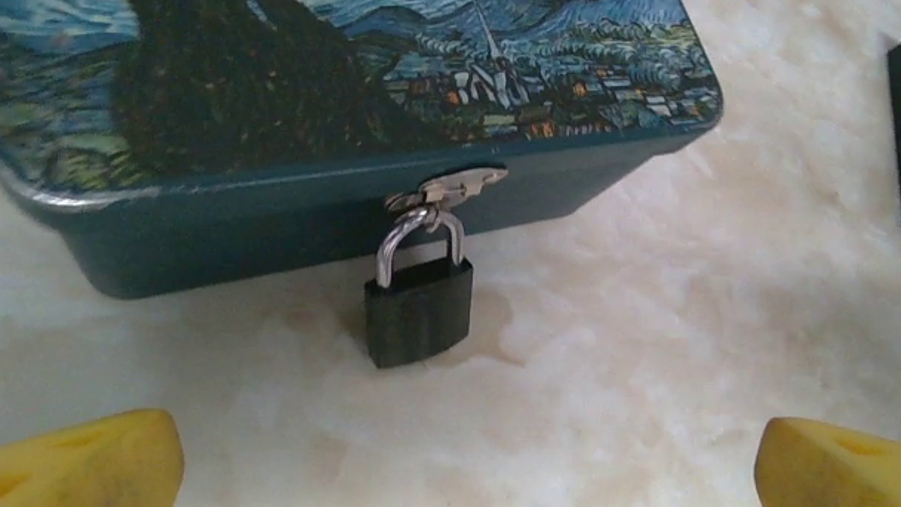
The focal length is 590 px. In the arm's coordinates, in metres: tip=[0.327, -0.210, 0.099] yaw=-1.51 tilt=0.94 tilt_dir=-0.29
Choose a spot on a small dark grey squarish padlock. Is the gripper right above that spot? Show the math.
Small dark grey squarish padlock: pixel (418, 309)
Where the gripper would land: (341, 458)
Error right in the picture ≈ 0.011 m
Error up in the picture ≈ 0.038 m
Picture right, in the arm's axes = (cos(yaw), sin(yaw)) = (cos(-1.51), sin(-1.51)) = (0.061, -0.998)
Picture up, in the arm's axes = (-sin(yaw), cos(yaw)) = (0.998, 0.061)
Move = error right × picture right + error up × picture up = 0.011 × (0.061, -0.998) + 0.038 × (0.998, 0.061) = (0.039, -0.009) m
New position = tip + move = (0.327, -0.210) + (0.039, -0.009) = (0.366, -0.219) m
Distance to move = √(0.039² + (-0.009)²) = 0.040 m
Lined up (within 0.02 m)? 0.040 ≥ 0.02, so no
